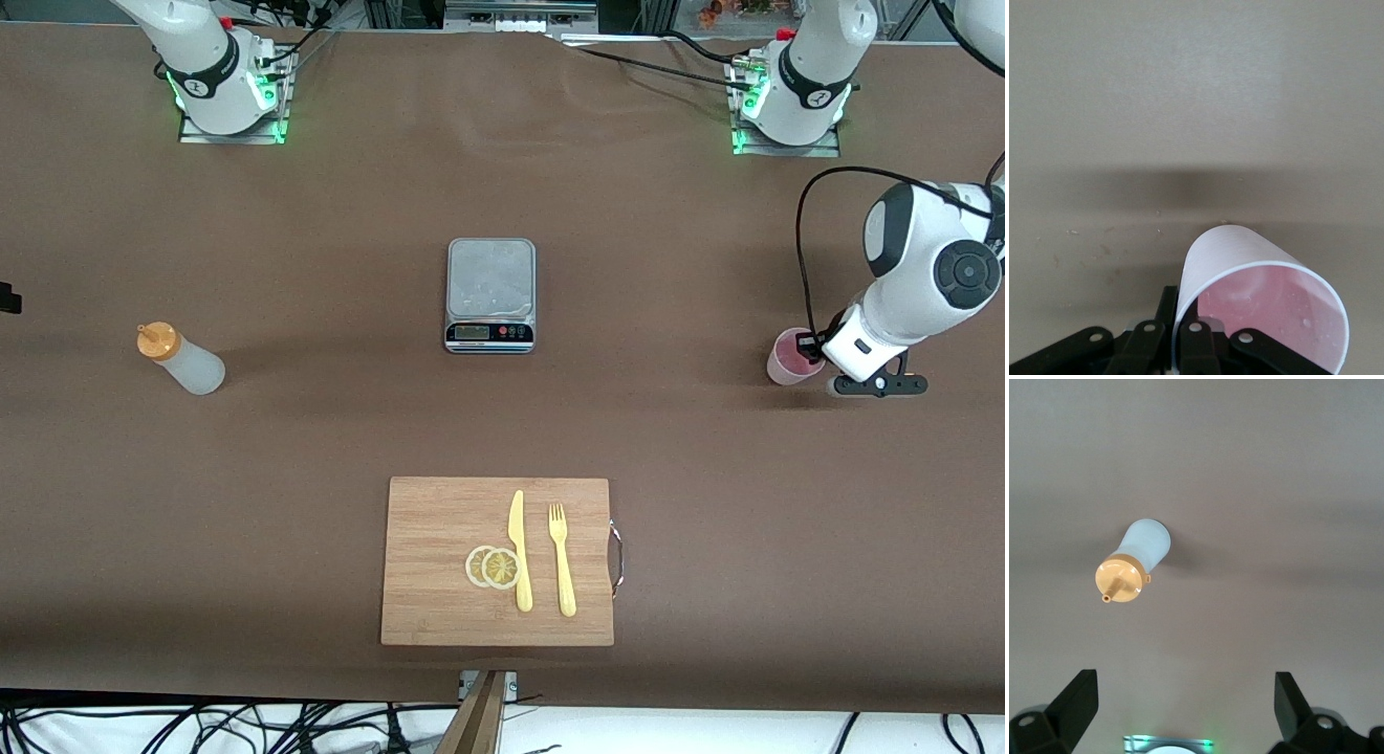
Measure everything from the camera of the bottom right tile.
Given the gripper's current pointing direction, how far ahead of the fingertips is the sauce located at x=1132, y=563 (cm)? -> 17.7 cm
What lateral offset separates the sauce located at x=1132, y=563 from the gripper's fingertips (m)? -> 0.071 m left
